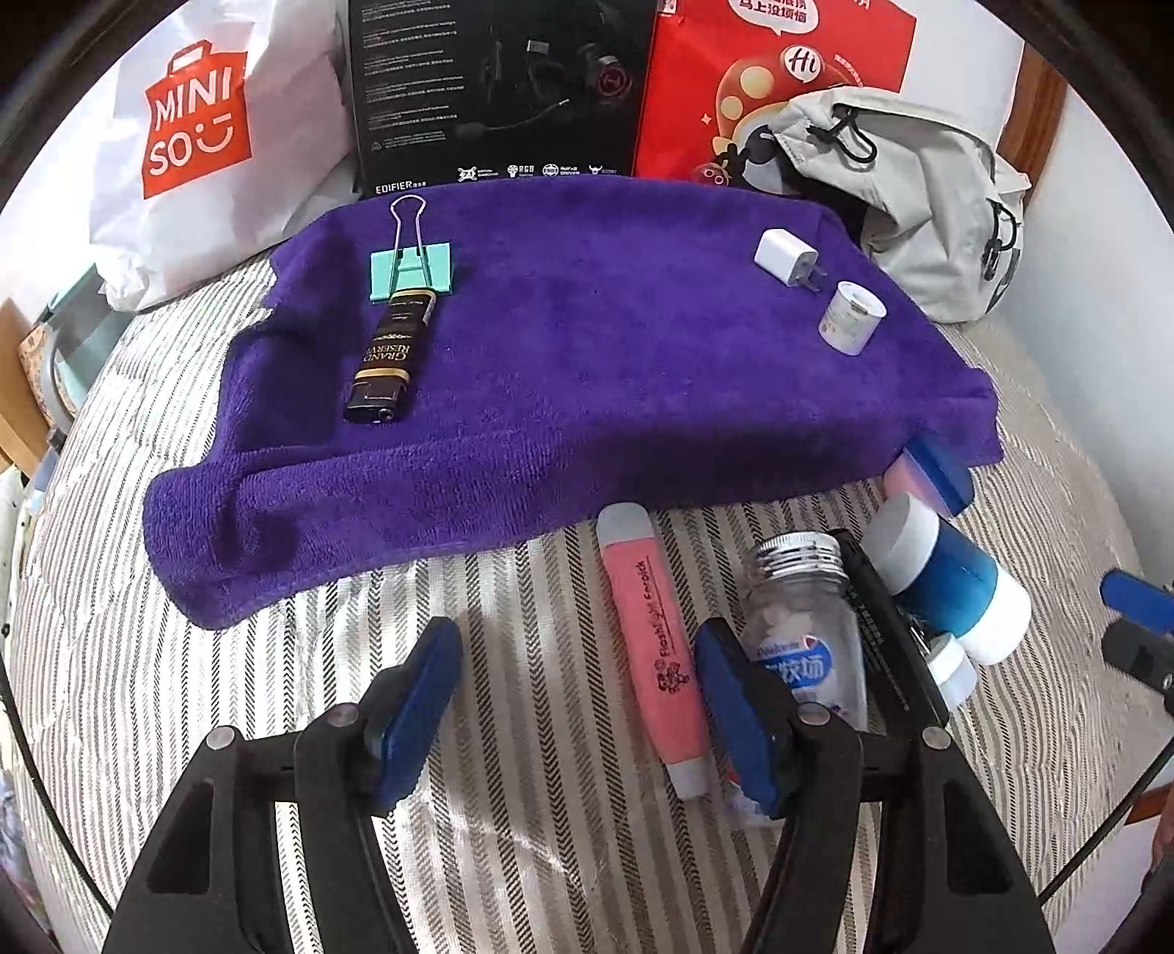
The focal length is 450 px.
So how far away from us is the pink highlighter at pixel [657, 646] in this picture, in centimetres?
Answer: 11.6 cm.
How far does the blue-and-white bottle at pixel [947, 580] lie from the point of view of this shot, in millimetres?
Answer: 111 mm.
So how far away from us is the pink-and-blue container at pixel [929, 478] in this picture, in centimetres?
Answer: 13.5 cm.
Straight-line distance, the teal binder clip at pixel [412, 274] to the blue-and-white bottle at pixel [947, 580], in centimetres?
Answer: 25.9 cm.
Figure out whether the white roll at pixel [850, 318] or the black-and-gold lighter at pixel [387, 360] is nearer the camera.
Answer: The black-and-gold lighter.
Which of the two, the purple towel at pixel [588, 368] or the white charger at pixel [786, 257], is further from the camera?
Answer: The white charger.
